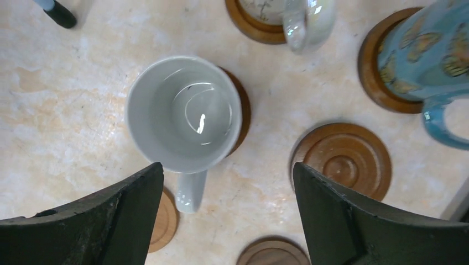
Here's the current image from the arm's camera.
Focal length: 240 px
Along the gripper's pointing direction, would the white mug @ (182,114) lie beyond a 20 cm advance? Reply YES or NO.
NO.
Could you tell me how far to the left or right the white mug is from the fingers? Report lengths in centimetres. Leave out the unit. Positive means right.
-5.5
